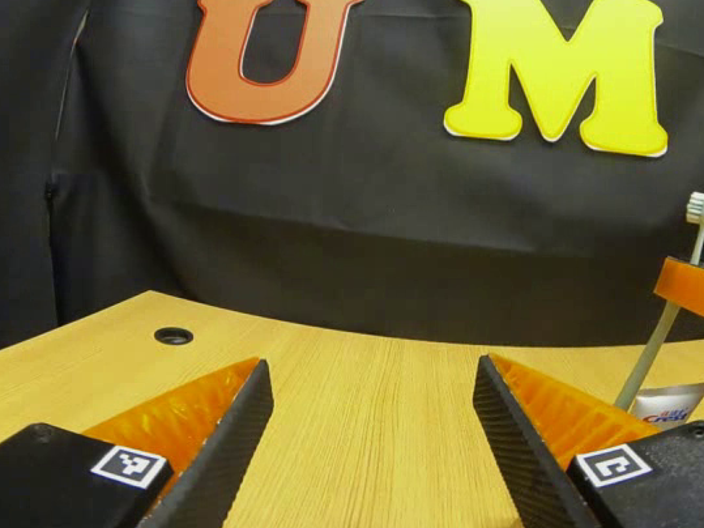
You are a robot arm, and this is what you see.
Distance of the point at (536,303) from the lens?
From the lens, the point at (536,303) is about 56.4 cm away.
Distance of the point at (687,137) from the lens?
From the lens, the point at (687,137) is about 45.3 cm away.
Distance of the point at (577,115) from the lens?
From the lens, the point at (577,115) is about 48.3 cm away.
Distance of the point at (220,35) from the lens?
From the lens, the point at (220,35) is about 53.8 cm away.
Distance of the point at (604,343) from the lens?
From the lens, the point at (604,343) is about 57.4 cm away.
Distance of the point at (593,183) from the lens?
From the lens, the point at (593,183) is about 50.1 cm away.
